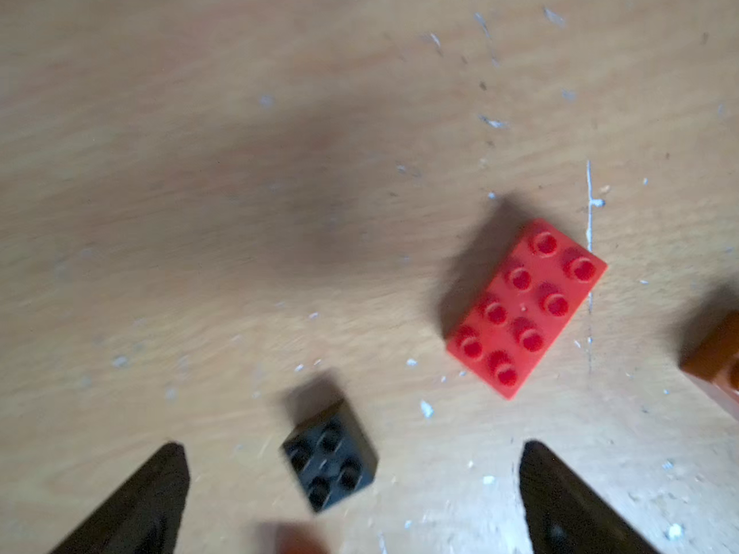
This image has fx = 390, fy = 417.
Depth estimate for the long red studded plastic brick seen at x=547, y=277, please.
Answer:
6.0 in
